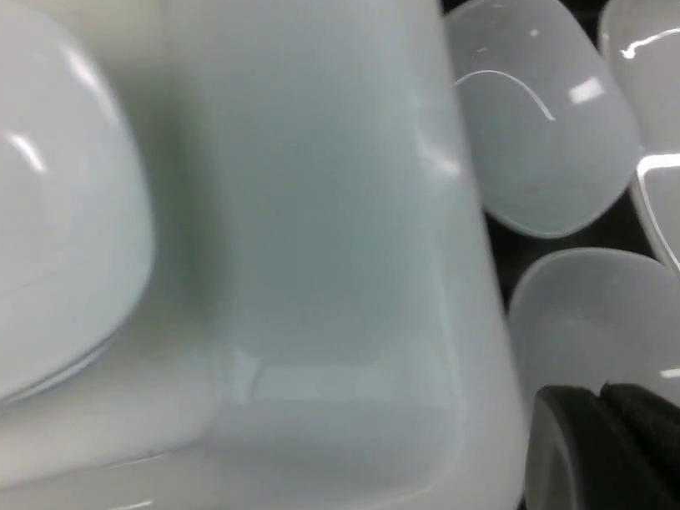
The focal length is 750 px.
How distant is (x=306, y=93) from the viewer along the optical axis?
24.4cm

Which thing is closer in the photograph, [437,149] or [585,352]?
[437,149]

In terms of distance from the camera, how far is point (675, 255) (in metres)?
0.46

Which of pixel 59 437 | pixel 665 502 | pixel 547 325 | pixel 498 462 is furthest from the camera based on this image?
pixel 547 325

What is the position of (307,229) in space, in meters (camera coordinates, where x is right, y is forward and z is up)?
(-0.011, 0.252, 0.009)

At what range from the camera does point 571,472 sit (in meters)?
0.10

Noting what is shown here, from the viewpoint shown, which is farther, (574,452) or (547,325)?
(547,325)

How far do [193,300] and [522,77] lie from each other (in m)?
0.24

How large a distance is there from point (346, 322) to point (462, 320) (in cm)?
4.7

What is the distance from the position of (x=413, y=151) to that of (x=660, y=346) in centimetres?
28.9

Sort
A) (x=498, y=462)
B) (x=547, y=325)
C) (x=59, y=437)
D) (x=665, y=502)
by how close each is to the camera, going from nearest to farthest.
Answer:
1. (x=665, y=502)
2. (x=498, y=462)
3. (x=59, y=437)
4. (x=547, y=325)

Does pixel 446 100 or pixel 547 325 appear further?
pixel 547 325

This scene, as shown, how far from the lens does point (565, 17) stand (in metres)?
0.43

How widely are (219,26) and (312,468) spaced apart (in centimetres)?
17.5

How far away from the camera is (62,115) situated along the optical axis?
0.807 feet

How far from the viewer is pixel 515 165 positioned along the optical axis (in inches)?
16.78

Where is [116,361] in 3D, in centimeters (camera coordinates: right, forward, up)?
(-9.0, 29.8, -4.3)

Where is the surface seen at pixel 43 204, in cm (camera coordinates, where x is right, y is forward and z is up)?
(-10.1, 25.3, 1.7)

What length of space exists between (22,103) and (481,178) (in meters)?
0.25

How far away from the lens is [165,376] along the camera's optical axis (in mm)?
305

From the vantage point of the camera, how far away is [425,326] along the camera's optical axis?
0.666 ft

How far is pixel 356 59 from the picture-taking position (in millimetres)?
219

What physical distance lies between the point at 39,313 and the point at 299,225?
0.09 meters
